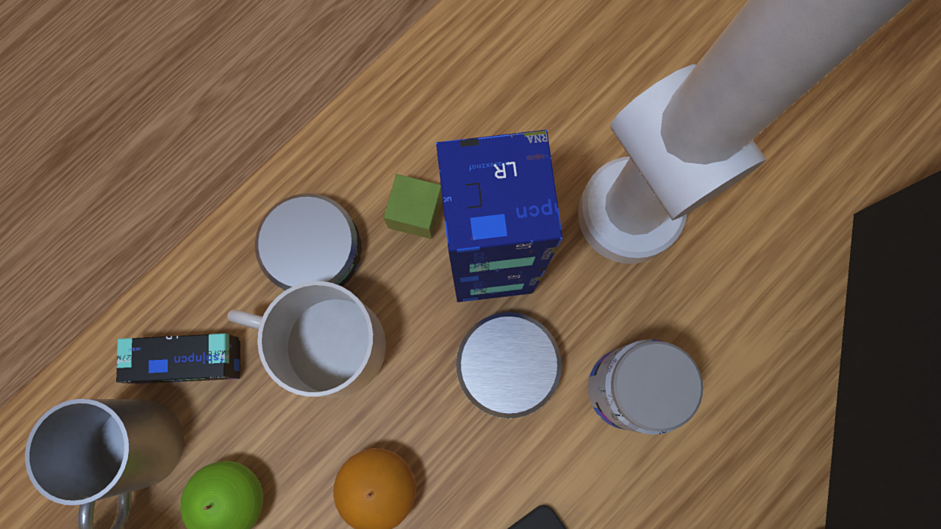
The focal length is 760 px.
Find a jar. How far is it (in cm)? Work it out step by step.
Pixel: (646, 387)
Endpoints: (645, 339), (645, 433)
Span in pixels = 433 - 339 = 94 px
Actual span: about 6.4 cm
Depth = focal length * actual span / span in pixels = 760 * 6.4 / 94 = 51.7 cm
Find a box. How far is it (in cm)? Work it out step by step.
Pixel: (498, 212)
Endpoints: (445, 222), (558, 209)
Span in pixels = sqrt((558 - 445)^2 + (222 - 209)^2) = 114 px
Actual span: about 6.5 cm
Depth = focal length * actual span / span in pixels = 760 * 6.5 / 114 = 43.3 cm
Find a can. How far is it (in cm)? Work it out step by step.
Pixel: (509, 365)
Endpoints: (461, 341), (555, 388)
Span in pixels = sqrt((555 - 461)^2 + (388 - 341)^2) = 105 px
Actual span: about 8.3 cm
Depth = focal length * actual span / span in pixels = 760 * 8.3 / 105 = 60.1 cm
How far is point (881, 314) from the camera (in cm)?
59.2
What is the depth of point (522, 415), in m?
0.608
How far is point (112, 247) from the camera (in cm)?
143.5
